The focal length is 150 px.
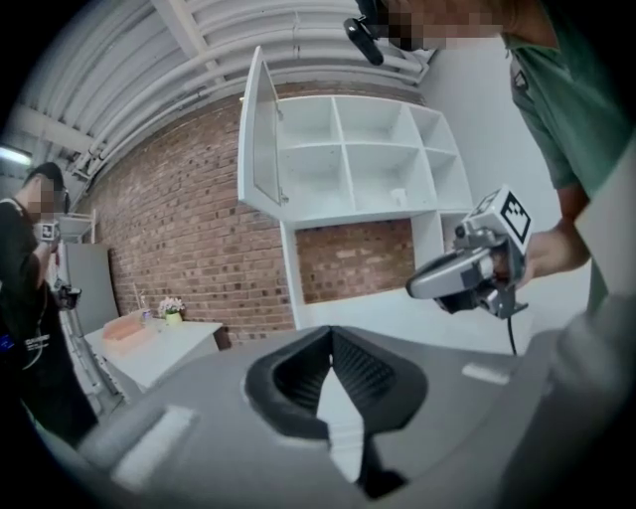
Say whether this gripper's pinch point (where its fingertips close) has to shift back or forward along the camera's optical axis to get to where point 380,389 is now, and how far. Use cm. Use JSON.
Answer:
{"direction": "back", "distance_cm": 5.3}

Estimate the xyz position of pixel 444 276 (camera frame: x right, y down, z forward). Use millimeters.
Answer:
(111, 22, 116)

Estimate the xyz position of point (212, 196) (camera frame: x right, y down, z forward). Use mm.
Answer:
(-742, -378, 819)

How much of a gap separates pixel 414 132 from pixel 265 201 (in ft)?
2.728

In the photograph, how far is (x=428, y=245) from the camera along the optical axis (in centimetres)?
71.4

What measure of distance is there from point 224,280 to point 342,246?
78.6cm

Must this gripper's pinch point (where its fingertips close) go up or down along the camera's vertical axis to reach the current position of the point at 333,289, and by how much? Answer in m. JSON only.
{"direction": "down", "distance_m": 0.171}

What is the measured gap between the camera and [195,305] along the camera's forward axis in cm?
83.5

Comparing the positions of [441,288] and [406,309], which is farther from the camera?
[406,309]

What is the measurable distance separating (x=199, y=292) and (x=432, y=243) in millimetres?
1466

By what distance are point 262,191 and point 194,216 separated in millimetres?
858

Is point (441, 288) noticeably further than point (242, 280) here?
No

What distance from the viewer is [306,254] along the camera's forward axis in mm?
883

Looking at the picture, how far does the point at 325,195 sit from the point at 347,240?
29.3 cm

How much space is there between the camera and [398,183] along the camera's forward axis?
83.0 centimetres

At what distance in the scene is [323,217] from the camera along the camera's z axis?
1.905ft

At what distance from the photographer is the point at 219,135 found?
79.7 centimetres

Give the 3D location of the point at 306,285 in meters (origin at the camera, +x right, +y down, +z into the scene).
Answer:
(-0.109, 0.197, 0.892)

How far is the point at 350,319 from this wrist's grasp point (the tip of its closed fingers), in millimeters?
782

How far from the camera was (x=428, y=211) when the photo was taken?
2.119 feet

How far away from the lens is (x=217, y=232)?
834mm

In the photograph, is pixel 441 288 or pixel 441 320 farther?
pixel 441 320

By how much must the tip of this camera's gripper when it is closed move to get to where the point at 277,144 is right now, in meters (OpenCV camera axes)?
(-0.199, -0.498, 0.408)

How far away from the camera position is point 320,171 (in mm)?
786

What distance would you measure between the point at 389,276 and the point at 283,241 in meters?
0.712
